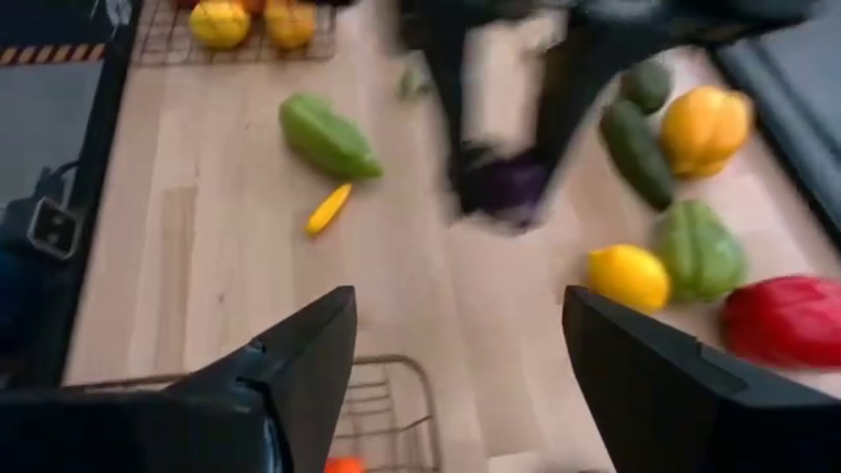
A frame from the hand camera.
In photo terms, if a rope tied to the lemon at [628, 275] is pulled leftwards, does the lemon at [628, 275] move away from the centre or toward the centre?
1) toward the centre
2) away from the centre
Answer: 1) toward the centre
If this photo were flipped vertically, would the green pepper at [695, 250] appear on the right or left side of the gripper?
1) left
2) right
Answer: 2) right
